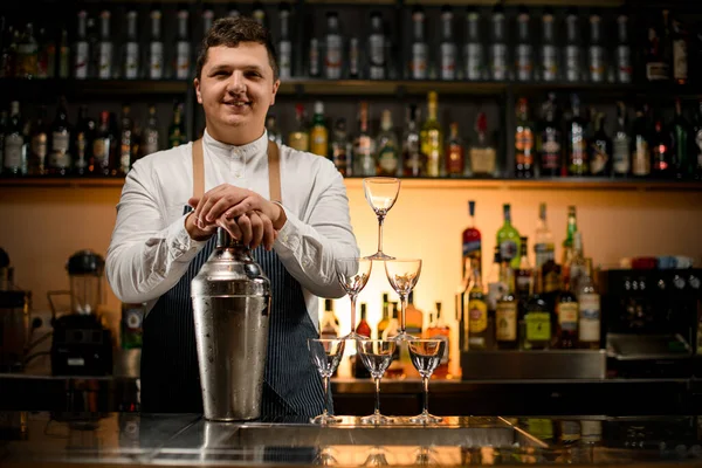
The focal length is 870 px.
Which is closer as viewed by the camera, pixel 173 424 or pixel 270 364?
pixel 173 424

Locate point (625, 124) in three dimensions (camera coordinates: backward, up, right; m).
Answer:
(-3.19, 0.40, 1.00)

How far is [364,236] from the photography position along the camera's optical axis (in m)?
3.24

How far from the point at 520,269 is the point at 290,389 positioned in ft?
4.99

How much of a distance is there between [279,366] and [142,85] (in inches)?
67.5

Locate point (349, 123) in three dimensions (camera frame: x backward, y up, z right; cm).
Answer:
(-324, 41, -1)

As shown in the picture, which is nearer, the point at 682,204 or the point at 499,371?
the point at 499,371

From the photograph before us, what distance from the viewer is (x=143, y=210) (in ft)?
5.60

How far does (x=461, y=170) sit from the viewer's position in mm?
3078

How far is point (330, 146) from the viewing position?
10.2 feet

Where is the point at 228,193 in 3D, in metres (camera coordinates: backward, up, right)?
(-1.31, 0.06, -0.18)

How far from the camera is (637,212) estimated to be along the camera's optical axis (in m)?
3.30

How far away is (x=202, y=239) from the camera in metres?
1.44

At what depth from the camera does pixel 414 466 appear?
0.98 metres

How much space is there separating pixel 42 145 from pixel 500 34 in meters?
1.67

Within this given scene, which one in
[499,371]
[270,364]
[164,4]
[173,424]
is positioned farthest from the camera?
[164,4]

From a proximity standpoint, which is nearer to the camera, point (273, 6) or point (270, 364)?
point (270, 364)

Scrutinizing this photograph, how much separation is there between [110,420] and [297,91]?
2.00m

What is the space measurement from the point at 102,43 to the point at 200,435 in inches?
88.2

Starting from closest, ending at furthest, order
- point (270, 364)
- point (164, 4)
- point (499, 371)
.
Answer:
point (270, 364), point (499, 371), point (164, 4)

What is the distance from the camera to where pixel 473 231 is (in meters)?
3.12

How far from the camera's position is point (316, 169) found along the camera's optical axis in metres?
1.88

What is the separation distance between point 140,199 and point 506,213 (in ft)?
5.42
